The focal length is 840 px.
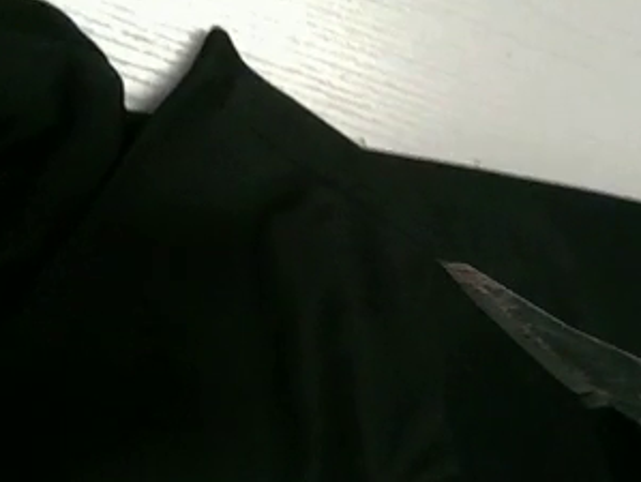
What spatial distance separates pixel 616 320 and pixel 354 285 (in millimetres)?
88

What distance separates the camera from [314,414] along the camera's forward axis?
25.1 cm

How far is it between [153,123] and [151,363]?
0.07 metres

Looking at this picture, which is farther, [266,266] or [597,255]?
[597,255]

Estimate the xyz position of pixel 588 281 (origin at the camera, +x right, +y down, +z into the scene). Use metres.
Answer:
(0.082, 0.012, 0.271)

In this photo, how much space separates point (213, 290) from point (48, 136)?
0.06m

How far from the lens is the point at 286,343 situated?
0.800ft

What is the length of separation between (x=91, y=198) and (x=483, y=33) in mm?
124

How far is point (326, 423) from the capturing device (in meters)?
0.25

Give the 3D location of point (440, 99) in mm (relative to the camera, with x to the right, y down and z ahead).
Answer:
(35, -42, 250)

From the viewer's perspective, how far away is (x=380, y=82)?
244 mm

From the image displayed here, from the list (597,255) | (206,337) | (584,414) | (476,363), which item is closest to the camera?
(584,414)

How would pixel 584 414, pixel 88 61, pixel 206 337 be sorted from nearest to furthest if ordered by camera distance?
1. pixel 584 414
2. pixel 88 61
3. pixel 206 337

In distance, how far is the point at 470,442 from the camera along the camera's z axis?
131 millimetres

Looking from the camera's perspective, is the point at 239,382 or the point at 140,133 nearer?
the point at 140,133

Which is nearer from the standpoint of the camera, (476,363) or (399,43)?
(476,363)

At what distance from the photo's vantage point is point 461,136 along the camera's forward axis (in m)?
0.26

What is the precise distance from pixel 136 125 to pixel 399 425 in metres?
0.12

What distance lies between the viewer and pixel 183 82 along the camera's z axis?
222 mm

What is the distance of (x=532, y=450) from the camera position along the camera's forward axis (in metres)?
0.10

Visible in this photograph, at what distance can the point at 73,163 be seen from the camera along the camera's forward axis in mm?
212

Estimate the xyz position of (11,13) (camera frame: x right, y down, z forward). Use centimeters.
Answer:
(-7.8, -5.7, 20.2)

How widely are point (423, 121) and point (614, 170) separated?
0.07m
